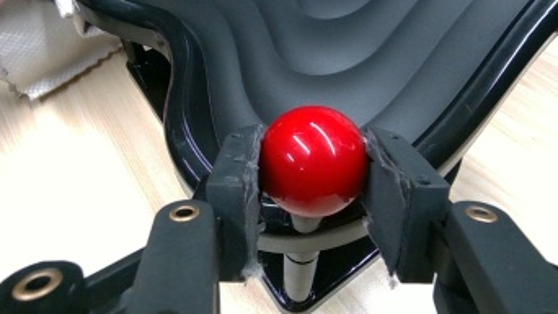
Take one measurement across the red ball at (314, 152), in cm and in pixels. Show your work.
Real size ≈ 3.0 cm
Endpoints: (314, 107), (314, 216)
Size in pixels = 216 - 107 = 109 px
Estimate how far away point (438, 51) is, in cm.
14.5
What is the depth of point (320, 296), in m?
0.200
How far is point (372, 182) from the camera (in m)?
0.093
